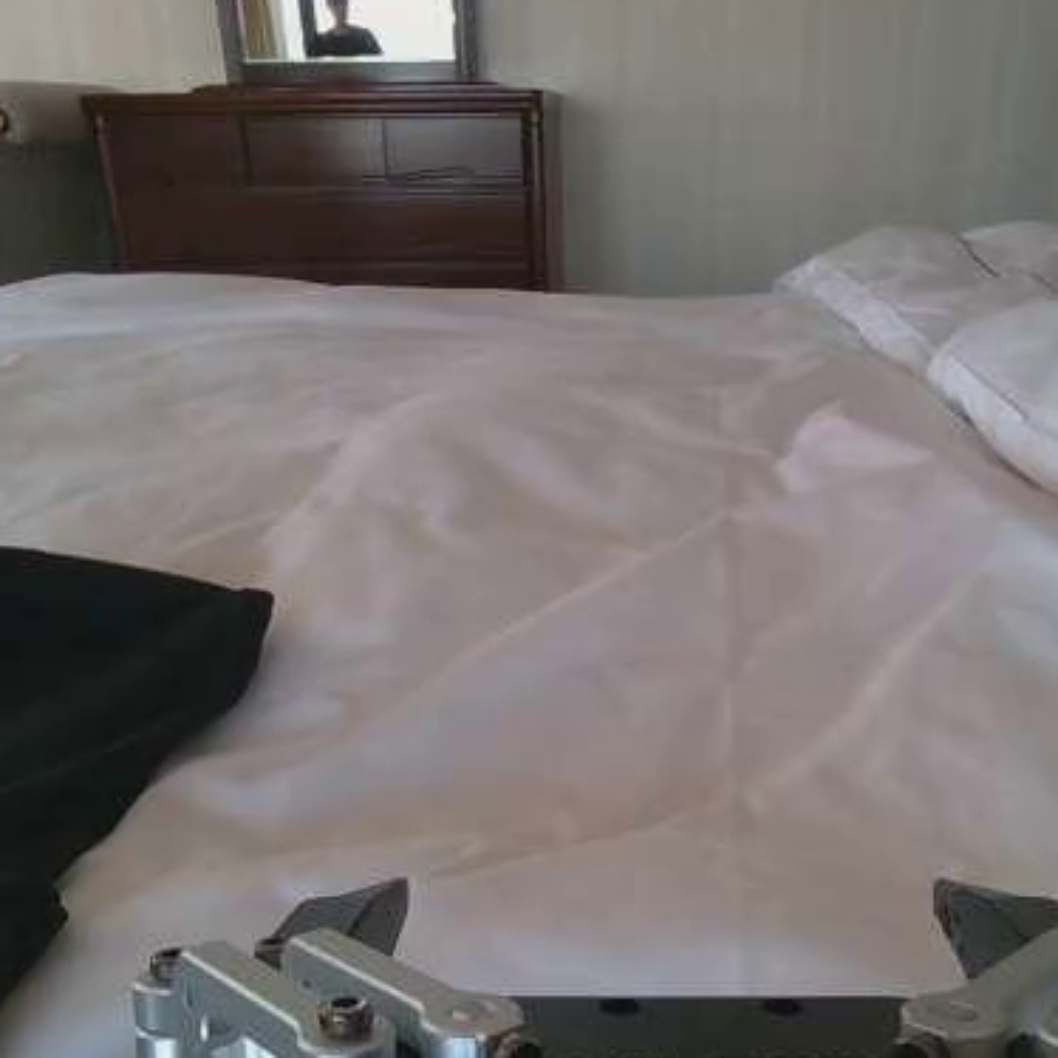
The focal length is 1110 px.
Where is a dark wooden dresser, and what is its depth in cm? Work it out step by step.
Pixel: (380, 185)
Edge pixels: (108, 186), (547, 186)
Apparent size = 547 - 108 = 439 px
True size ≈ 113.0 cm
Distance = focal length · true size / apparent size = 1110 · 113.0 / 439 = 285.7 cm
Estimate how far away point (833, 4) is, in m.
2.998
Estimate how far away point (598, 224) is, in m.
3.267
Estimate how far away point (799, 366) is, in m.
0.935
